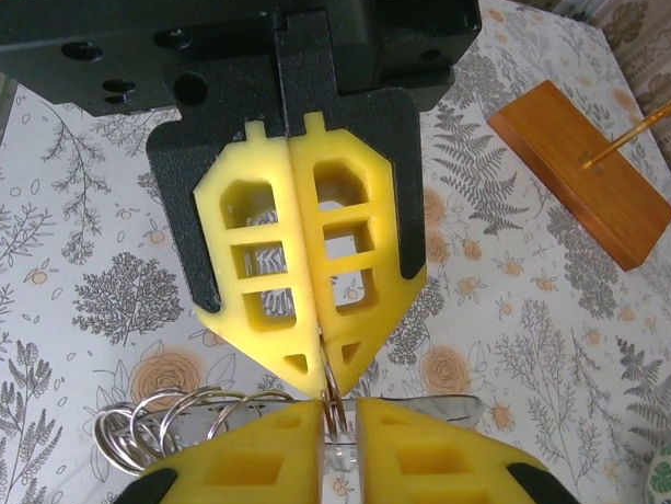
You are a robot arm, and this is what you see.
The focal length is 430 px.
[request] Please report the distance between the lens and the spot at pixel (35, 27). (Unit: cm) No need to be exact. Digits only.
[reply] 7
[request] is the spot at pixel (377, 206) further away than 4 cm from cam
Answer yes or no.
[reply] yes
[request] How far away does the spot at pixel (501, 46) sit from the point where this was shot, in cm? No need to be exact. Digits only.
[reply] 54
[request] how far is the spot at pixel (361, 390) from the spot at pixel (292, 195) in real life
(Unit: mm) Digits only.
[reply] 234
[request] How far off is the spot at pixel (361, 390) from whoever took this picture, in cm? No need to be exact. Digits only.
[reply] 29
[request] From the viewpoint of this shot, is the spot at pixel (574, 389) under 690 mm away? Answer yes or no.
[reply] yes
